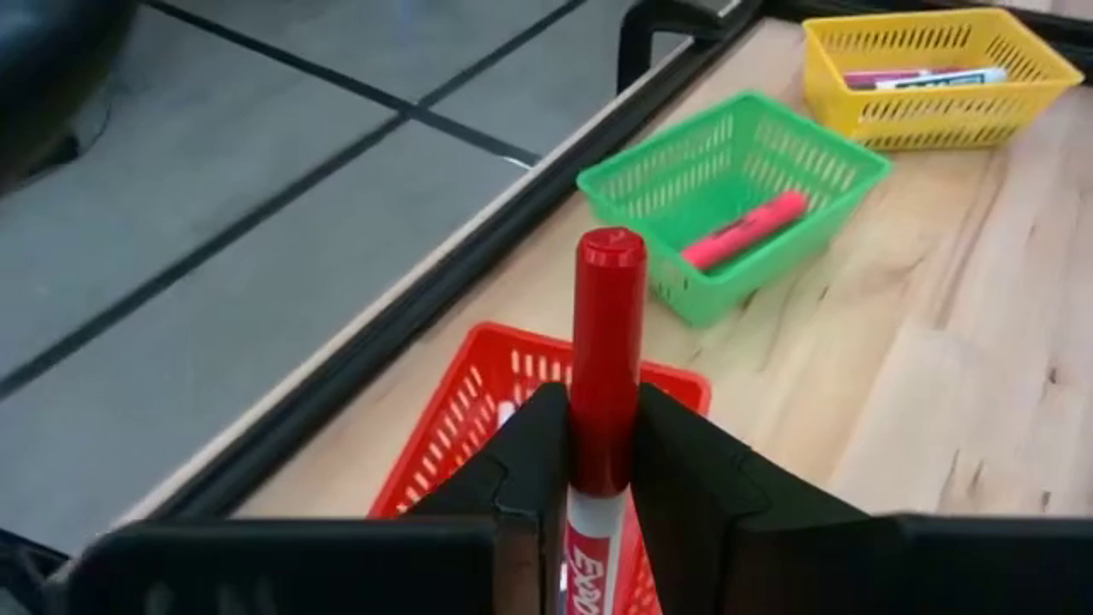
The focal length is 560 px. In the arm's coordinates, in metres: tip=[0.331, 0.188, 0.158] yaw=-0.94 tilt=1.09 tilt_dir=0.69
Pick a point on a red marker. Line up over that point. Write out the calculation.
Red marker: at (607, 361)
Where the gripper would land: (601, 409)
Offset right in the picture ≈ 0.002 m
Offset up in the picture ≈ -0.009 m, ignoring height (the point only appears above the landing spot because of the viewpoint)
Picture right, in the arm's axes = (cos(yaw), sin(yaw)) = (cos(-0.94), sin(-0.94)) = (0.590, -0.808)
Picture up, in the arm's axes = (-sin(yaw), cos(yaw)) = (0.808, 0.590)
Move = offset right * picture right + offset up * picture up = 0.002 * (0.590, -0.808) + (-0.009) * (0.808, 0.590) = (-0.006, -0.007) m
Target = tip + move = (0.331, 0.188) + (-0.006, -0.007) = (0.325, 0.181) m
Distance to move = sqrt((-0.006)^2 + (-0.007)^2) = 0.009 m
Lined up before the move (within 0.02 m)? 0.009 < 0.02, so yes
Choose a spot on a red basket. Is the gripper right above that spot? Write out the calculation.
Red basket: at (448, 448)
Where the gripper would land: (601, 409)
Offset right in the picture ≈ -0.071 m
Offset up in the picture ≈ 0.063 m, ignoring height (the point only appears below the landing spot because of the viewpoint)
Picture right, in the arm's axes = (cos(yaw), sin(yaw)) = (cos(-0.94), sin(-0.94)) = (0.590, -0.808)
Picture up, in the arm's axes = (-sin(yaw), cos(yaw)) = (0.808, 0.590)
Move = offset right * picture right + offset up * picture up = -0.071 * (0.590, -0.808) + 0.063 * (0.808, 0.590) = (0.009, 0.095) m
Target = tip + move = (0.331, 0.188) + (0.009, 0.095) = (0.340, 0.283) m
Distance to move = sqrt(0.009^2 + 0.095^2) = 0.095 m
Lined up (within 0.02 m)? 0.095 >= 0.02, so no
